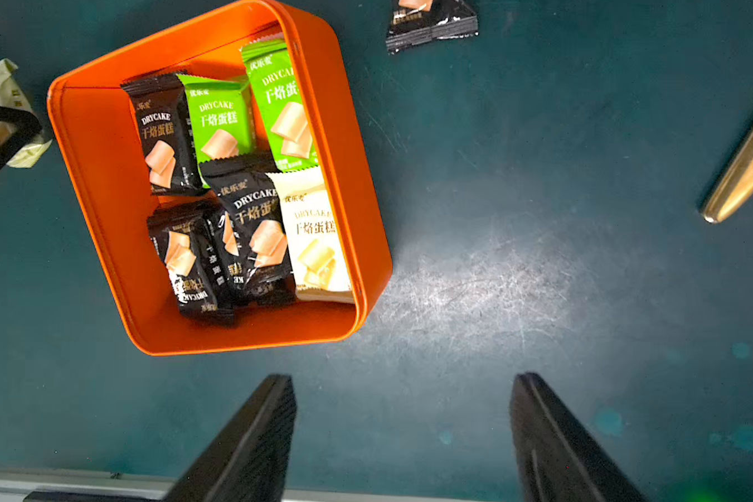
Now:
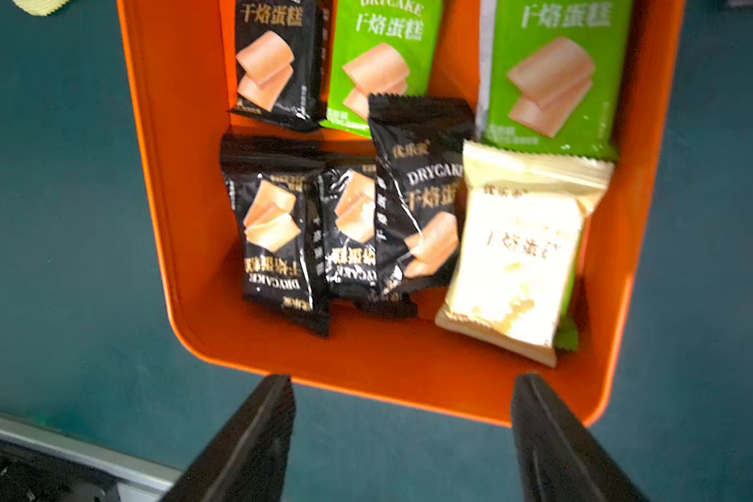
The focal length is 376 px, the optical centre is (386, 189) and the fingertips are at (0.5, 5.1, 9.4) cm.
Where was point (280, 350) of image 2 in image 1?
[208, 339]
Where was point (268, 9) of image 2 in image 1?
[155, 128]
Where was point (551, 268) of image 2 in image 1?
[332, 236]
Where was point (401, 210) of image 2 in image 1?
[241, 226]
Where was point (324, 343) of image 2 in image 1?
[232, 330]
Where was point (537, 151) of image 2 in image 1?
[302, 168]
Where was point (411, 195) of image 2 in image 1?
[239, 214]
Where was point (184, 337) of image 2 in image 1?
[142, 346]
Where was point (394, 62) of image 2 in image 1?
[227, 138]
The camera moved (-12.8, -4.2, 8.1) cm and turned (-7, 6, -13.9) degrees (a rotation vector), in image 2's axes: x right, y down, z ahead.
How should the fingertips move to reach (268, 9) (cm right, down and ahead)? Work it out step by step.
Same point in image 1: (155, 128)
Lens distortion: small
Corrected for the turn = (155, 128) rotated by (7, -6, 13.9) degrees = (117, 8)
Disparity in x = 117 − 268 = -151 px
Pixels from centre = 117 − 386 = -269 px
Depth = (focal length × move right − pixels from centre × move ahead) / disparity = (376 × (-12.8) − (-269) × 8.1) / (-151) = (-4812.8 − (-2178.9)) / (-151) = -2633.9 / (-151) = 17.4 cm
Right of the camera ≈ -5.5 cm
Down from the camera ≈ -7.8 cm
Offset = (right, down, depth) − fingertips = (-5.5, -7.8, 17.4) − (0.5, 5.1, 9.4) = (-6.0, -12.9, 8.0) cm
Is that point where the fingertips would close? no
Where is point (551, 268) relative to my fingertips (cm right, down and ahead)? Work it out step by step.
Same point in image 1: (332, 236)
Lens distortion: small
Corrected for the turn = (332, 236) rotated by (7, -6, 13.9) degrees = (287, 171)
Disparity in x = 287 − 551 = -264 px
Pixels from centre = 287 − 386 = -99 px
Depth = (focal length × move right − pixels from centre × move ahead) / disparity = (376 × (-12.8) − (-99) × 8.1) / (-264) = (-4812.8 − (-801.9)) / (-264) = -4010.9 / (-264) = 15.2 cm
Right of the camera ≈ 6.6 cm
Down from the camera ≈ 2.9 cm
Offset = (right, down, depth) − fingertips = (6.6, 2.9, 15.2) − (0.5, 5.1, 9.4) = (6.1, -2.2, 5.8) cm
Is that point where the fingertips would close? no
